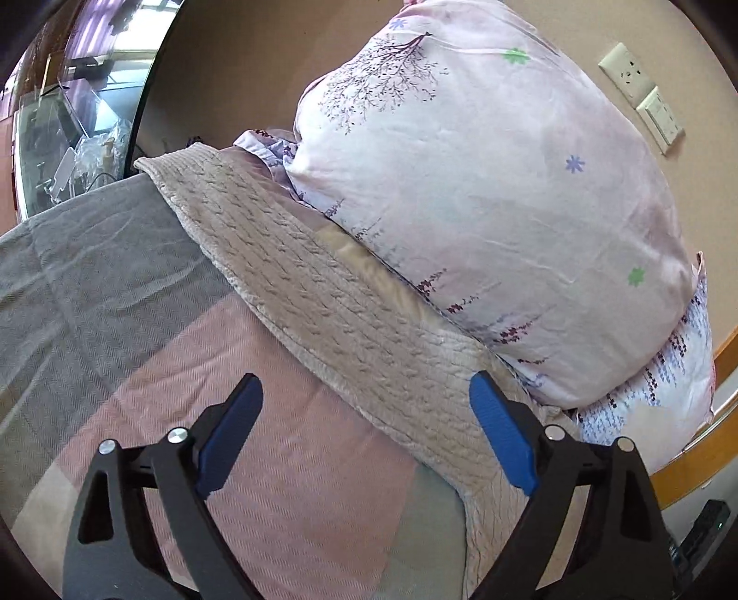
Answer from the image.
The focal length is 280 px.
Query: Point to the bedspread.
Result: (307,461)
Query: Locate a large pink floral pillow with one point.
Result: (498,185)
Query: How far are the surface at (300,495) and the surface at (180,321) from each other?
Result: About 4.6in.
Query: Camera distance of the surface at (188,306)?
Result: About 5.8in.
